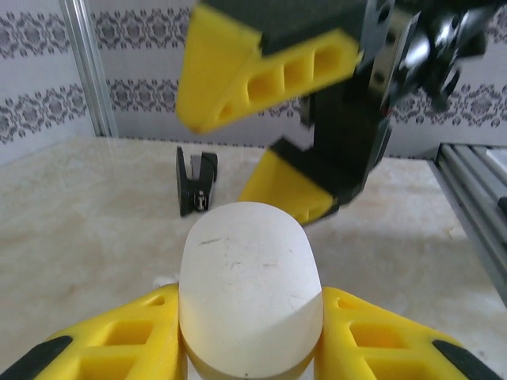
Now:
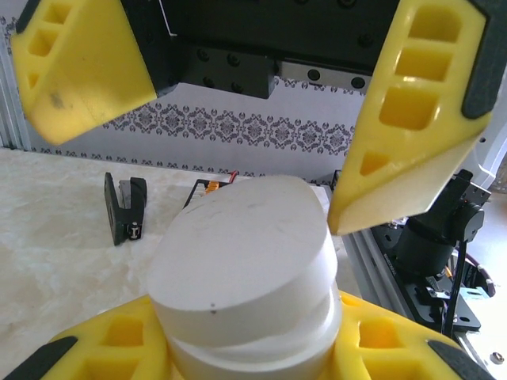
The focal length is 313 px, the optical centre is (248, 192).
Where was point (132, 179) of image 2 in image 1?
[204, 154]
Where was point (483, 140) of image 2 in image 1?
out of view
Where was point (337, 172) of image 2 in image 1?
[443, 145]
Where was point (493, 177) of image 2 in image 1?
out of view
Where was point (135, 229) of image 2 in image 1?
[201, 199]
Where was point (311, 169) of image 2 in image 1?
[408, 143]
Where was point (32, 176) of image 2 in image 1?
[113, 157]
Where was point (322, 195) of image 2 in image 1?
[423, 169]
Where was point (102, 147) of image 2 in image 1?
[180, 133]
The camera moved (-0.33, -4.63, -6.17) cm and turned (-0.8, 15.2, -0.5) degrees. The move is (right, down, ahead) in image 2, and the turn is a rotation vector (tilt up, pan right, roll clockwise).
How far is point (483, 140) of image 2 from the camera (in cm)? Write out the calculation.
In image 1: out of view, so can't triangulate
Depth ≈ 32.3 cm
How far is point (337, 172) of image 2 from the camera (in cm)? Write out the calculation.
In image 1: (443, 145)
Lens distortion: small
With the camera's turn undone = (443, 145) rotated by (0.8, -15.2, 0.5) degrees = (343, 147)
Disparity in y = 147 - 172 = -25 px
Pixels from centre = 147 - 192 = -45 px
Depth = (focal length * move down - pixels from centre * move ahead) / disparity = (313 * (-4.63) - (-45) * (-6.17)) / (-25) = (-1449.19 - 277.65) / (-25) = -1726.84 / (-25) = 69.1 cm
